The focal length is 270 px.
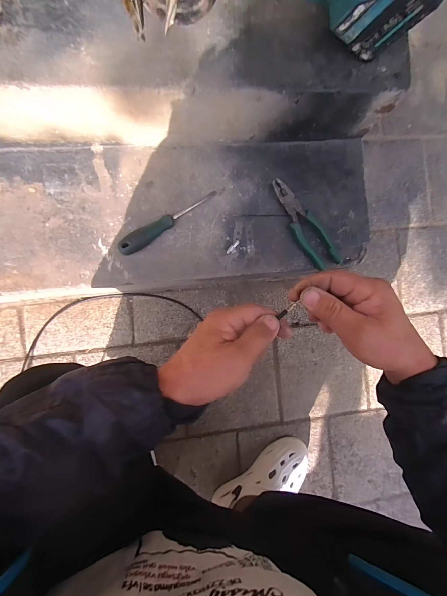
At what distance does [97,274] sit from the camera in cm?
49.2

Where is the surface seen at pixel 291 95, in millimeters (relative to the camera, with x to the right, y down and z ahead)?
(104, -312, 415)

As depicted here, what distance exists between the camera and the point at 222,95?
0.401 m

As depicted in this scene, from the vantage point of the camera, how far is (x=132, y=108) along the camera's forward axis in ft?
1.350

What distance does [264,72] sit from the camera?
0.397 m

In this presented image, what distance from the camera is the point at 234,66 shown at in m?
0.390

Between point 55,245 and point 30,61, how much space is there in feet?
0.839

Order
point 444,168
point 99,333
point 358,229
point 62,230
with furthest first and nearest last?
point 444,168 → point 99,333 → point 358,229 → point 62,230

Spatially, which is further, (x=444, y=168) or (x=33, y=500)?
(x=444, y=168)

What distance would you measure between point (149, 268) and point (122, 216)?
0.355ft

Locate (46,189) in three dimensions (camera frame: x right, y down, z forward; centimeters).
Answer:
(-31.4, -19.2, 48.0)

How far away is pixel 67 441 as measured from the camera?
229 millimetres

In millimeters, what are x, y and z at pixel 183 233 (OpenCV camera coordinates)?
(-77, -123, 514)

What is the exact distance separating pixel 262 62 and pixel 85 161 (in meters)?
0.335

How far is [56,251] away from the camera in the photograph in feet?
1.584

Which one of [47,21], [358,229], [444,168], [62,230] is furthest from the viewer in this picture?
[444,168]

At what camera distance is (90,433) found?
223 millimetres

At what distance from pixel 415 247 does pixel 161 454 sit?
88.3 centimetres

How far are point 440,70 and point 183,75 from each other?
843 mm

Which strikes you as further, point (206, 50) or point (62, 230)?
point (62, 230)

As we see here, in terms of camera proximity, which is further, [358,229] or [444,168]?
[444,168]

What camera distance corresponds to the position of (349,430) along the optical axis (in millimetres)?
750

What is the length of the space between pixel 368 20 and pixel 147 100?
312mm
